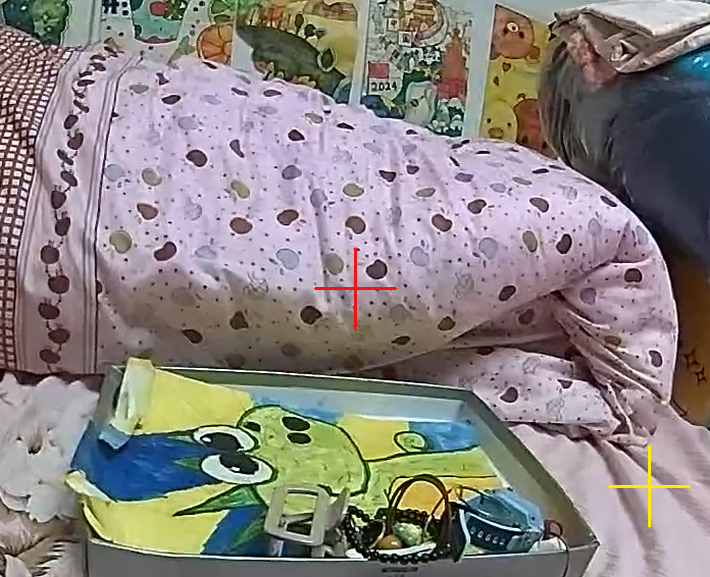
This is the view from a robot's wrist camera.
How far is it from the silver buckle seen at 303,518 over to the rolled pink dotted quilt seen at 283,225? Approx. 10.9 inches
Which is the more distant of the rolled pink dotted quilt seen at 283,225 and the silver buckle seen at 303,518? The rolled pink dotted quilt
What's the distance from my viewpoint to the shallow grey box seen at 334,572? Approx. 13.0 inches
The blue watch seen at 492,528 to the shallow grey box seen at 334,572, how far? Approx. 4.5 inches
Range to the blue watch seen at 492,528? Approx. 14.9 inches
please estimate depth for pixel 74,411 Approx. 18.7 inches
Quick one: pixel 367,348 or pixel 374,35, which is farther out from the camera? Pixel 374,35
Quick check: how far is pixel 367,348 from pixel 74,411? Approx. 10.7 inches
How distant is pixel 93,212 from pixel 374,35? Approx. 38.1 inches
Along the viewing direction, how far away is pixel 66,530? Approx. 13.2 inches
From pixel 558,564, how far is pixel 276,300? Approx. 12.1 inches
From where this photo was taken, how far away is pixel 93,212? Approx. 19.7 inches
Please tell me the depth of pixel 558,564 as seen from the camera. Approx. 15.1 inches
